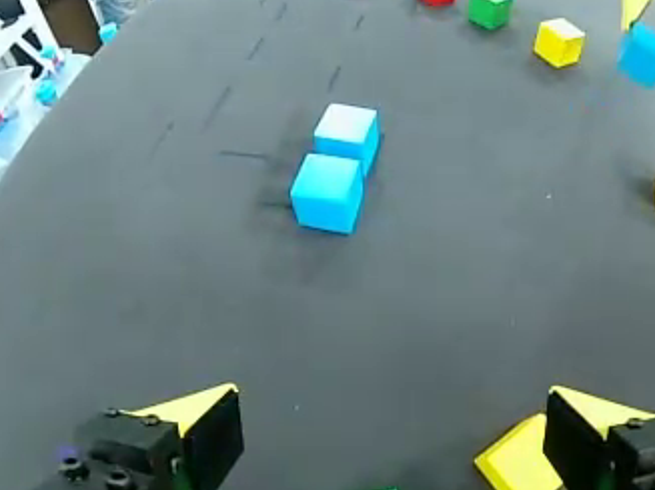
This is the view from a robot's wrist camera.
which one closer to camera, the yellow cube at (517, 463) or point (261, 237)?
A. the yellow cube at (517, 463) B. point (261, 237)
A. the yellow cube at (517, 463)
What's the distance between point (93, 7) and point (57, 309)?
A. 137.2 inches B. 78.8 inches
B. 78.8 inches
How much greater is the camera distance to point (93, 7) than to point (113, 249)?
A. 23.5 inches B. 51.0 inches C. 110.8 inches
B. 51.0 inches
So which is further, point (345, 69) or point (57, 309)?
A. point (345, 69) B. point (57, 309)
A. point (345, 69)
What's the depth to point (573, 157)?
A. 1.1 inches B. 2.2 inches C. 9.6 inches D. 4.7 inches
C. 9.6 inches
What's the camera depth reading for point (295, 313)?
A. 17.8 inches B. 1.9 inches C. 4.0 inches D. 8.5 inches
D. 8.5 inches
Please determine how far apart the yellow cube at (517, 463) and point (295, 313) are.
A. 8.4 inches B. 5.1 inches
B. 5.1 inches
